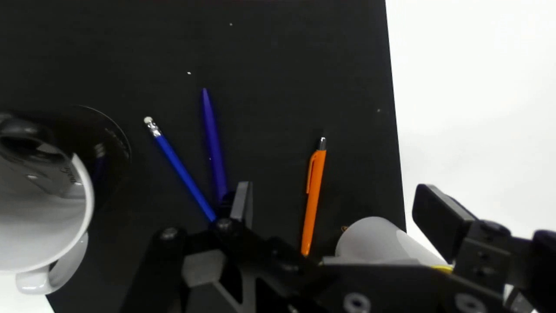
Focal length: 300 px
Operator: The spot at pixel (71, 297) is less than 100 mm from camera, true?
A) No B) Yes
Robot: A)
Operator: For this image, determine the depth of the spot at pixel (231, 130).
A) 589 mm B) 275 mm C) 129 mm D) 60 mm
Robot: B)
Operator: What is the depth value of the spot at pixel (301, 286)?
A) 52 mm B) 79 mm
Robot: B)
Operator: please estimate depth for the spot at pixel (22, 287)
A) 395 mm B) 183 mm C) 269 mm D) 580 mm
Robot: B)
